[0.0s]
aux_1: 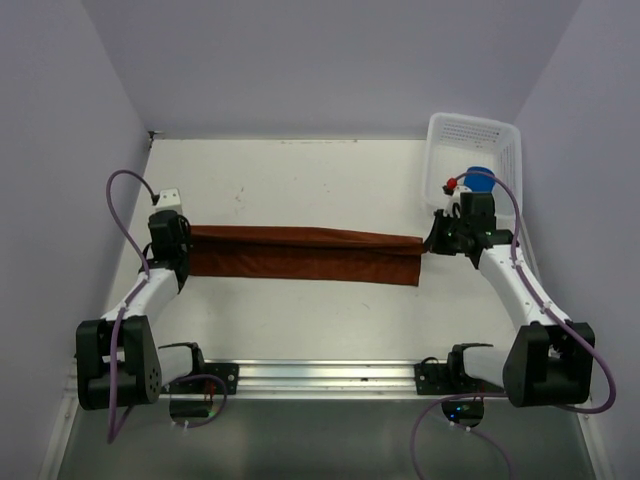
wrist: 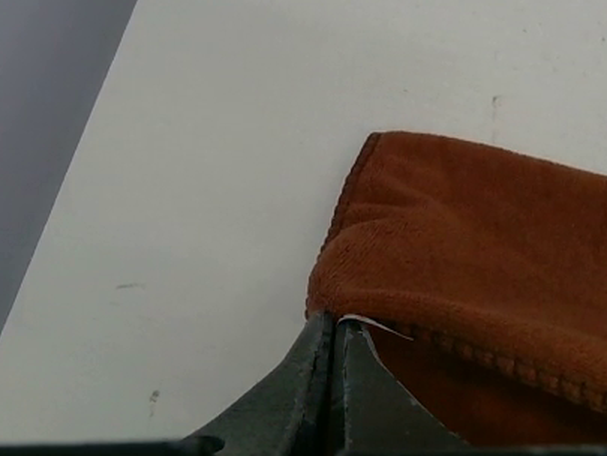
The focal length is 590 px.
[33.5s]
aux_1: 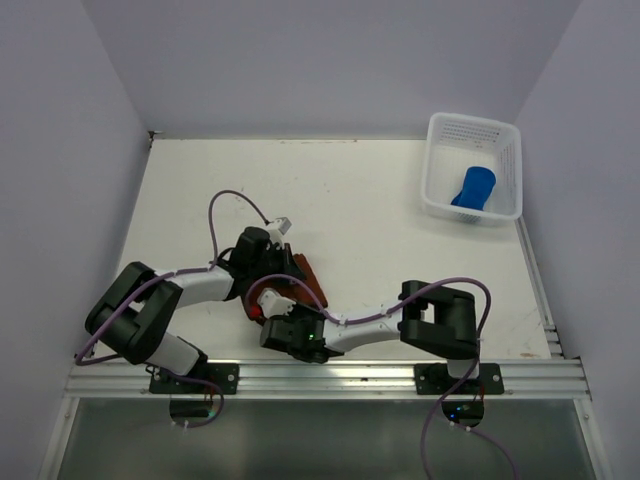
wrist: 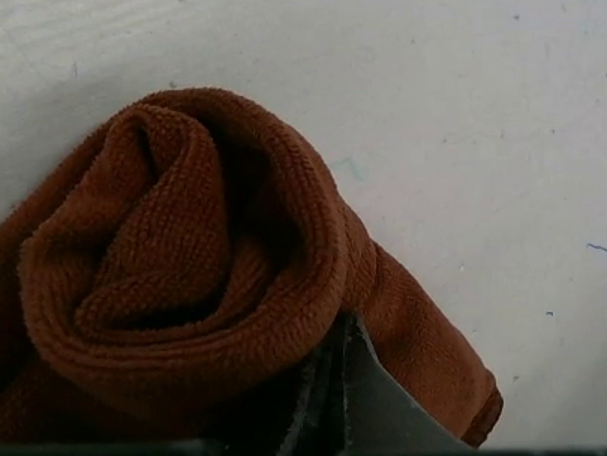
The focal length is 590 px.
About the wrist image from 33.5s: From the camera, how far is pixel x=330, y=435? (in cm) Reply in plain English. It's roughly 7.9 centimetres from the lens.
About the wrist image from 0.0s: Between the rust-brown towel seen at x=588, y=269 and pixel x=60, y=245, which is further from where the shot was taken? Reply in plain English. Pixel x=60, y=245 is deeper.
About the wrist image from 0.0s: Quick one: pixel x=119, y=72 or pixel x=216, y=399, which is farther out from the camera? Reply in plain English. Pixel x=119, y=72 is deeper.
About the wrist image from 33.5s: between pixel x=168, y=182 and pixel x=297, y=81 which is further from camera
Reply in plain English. pixel x=297, y=81
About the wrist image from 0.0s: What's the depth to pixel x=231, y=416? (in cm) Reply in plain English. The camera is 8.7 centimetres from pixel x=231, y=416.
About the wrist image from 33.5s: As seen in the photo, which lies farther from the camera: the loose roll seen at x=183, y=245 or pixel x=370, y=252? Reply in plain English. Pixel x=370, y=252 is the more distant one.
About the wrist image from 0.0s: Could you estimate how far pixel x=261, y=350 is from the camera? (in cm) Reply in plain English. Depth: 23.5 centimetres.
